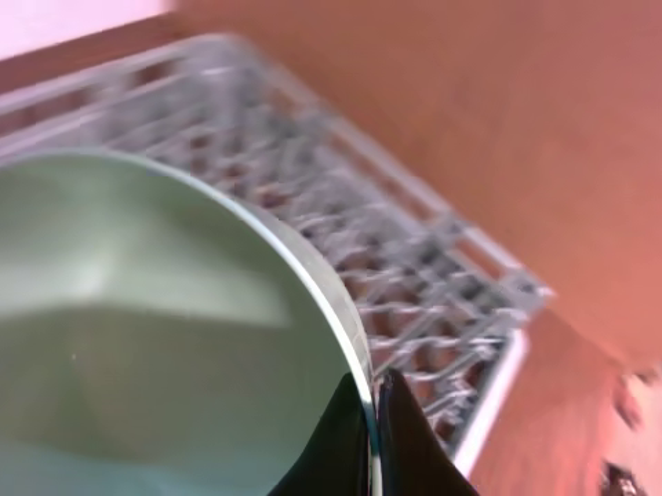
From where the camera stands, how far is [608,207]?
443mm

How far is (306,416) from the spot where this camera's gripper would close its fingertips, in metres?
0.041

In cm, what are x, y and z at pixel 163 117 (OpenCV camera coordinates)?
(-17.3, -13.6, 47.7)

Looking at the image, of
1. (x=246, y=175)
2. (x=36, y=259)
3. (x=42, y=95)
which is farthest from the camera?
(x=246, y=175)

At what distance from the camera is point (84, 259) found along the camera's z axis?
0.138 metres

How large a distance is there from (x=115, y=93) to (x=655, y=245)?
56.1 cm

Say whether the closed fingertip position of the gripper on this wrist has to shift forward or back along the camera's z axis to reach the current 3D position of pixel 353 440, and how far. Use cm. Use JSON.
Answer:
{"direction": "back", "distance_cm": 2.7}

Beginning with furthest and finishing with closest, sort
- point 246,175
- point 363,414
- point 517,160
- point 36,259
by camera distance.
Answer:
point 246,175
point 517,160
point 36,259
point 363,414

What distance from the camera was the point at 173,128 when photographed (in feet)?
1.601

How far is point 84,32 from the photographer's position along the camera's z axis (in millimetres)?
557

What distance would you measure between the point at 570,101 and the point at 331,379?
0.402m

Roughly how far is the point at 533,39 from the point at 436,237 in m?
0.210

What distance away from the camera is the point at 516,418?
0.464m

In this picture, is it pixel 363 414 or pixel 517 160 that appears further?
pixel 517 160

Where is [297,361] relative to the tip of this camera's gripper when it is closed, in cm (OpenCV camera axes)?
(-1.6, -0.2, 3.5)

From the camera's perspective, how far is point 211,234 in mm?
126

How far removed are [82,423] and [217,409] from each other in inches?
1.66

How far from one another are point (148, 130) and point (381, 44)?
0.860 feet

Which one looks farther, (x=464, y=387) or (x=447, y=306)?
(x=447, y=306)

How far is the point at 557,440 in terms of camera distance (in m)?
0.463

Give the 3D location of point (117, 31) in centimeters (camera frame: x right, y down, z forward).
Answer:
(-27.2, -27.9, 59.0)

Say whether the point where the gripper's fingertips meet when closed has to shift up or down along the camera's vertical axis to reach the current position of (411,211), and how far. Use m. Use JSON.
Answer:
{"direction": "up", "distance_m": 0.074}

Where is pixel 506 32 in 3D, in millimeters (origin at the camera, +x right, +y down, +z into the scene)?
(165, -202, 405)

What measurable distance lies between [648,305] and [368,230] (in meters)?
0.329

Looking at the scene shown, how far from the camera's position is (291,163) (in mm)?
519

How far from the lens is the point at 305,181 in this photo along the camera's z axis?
0.512 m

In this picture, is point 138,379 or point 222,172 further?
point 222,172
